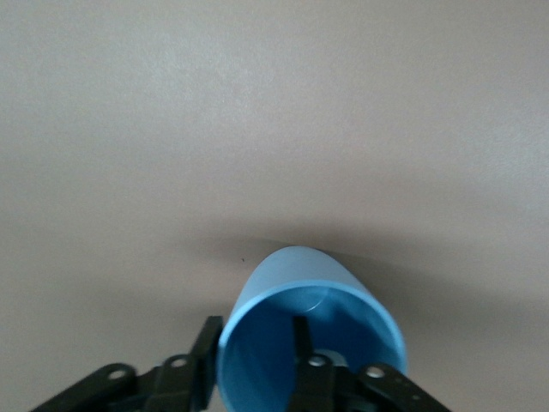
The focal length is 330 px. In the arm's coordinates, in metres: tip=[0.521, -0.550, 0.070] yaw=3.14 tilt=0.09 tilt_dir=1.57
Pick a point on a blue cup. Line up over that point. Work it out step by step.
Blue cup: at (296, 278)
Spot straight below the gripper: (262, 277)
Error right in the picture ~ 0.020 m
Error up in the picture ~ 0.037 m
Picture right, in the arm's axes = (cos(yaw), sin(yaw)) = (cos(3.14), sin(3.14)) = (-1.000, 0.002)
Picture up, in the arm's axes = (-sin(yaw), cos(yaw)) = (-0.002, -1.000)
Move = error right * picture right + error up * picture up = 0.020 * (-1.000, 0.002) + 0.037 * (-0.002, -1.000) = (-0.020, -0.037) m
New position = tip + move = (0.521, -0.550) + (-0.020, -0.037) = (0.501, -0.587) m
Distance to move = sqrt((-0.020)**2 + (-0.037)**2) = 0.042 m
Already lined up (within 0.02 m)? 0.042 >= 0.02, so no
